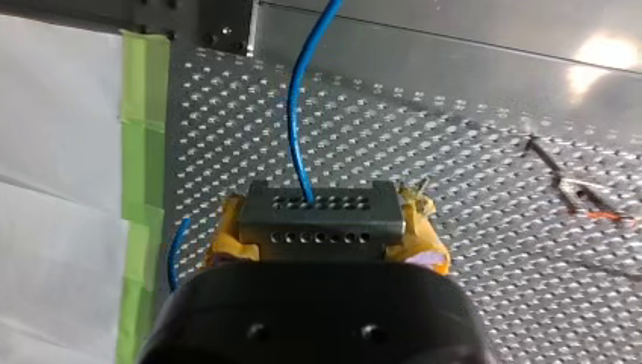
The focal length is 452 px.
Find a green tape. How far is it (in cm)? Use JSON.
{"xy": [141, 114], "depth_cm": 48.5}
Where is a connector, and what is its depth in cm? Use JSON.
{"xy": [321, 218], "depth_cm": 12.0}
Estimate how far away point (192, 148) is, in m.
0.491
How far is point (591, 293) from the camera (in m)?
0.481
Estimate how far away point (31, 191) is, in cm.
54.8
